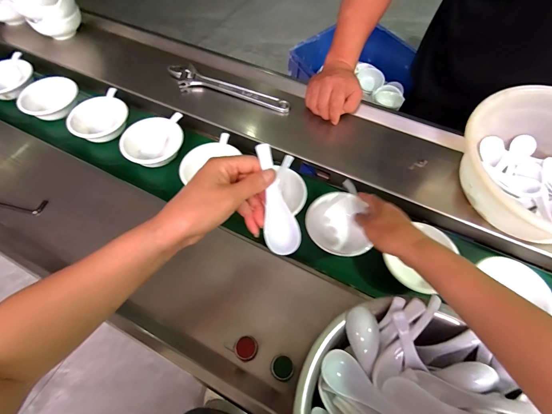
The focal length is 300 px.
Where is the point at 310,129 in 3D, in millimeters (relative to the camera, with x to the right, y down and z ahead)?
(73, -164, 640)

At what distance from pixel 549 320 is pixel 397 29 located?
238.6 cm

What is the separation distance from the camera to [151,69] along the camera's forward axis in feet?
2.262

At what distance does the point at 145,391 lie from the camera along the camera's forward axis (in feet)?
3.768

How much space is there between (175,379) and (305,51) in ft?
4.474

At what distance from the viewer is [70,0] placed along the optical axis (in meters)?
0.706

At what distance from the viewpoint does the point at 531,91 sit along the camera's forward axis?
0.484m

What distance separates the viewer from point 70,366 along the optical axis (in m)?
1.190

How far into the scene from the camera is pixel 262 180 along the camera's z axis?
1.012 ft

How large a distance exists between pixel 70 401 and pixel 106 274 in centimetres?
125.8

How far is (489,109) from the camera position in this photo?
479 millimetres

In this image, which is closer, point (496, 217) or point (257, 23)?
point (496, 217)

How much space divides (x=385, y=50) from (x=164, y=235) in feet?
4.492

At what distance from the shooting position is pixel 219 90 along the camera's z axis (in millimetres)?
653

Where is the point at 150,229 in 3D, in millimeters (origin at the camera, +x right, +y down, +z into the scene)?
(-115, 20, 277)

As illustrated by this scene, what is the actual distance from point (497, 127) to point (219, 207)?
0.531 m

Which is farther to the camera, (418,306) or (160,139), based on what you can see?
(160,139)

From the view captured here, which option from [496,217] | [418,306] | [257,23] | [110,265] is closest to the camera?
[110,265]

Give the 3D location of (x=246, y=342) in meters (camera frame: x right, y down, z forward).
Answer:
(-0.040, 0.178, 0.398)

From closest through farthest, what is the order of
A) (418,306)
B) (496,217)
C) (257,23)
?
1. (418,306)
2. (496,217)
3. (257,23)

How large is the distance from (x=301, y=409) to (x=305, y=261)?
0.775ft

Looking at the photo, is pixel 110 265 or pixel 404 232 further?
pixel 404 232

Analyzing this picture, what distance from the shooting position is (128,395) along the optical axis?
1.136 m
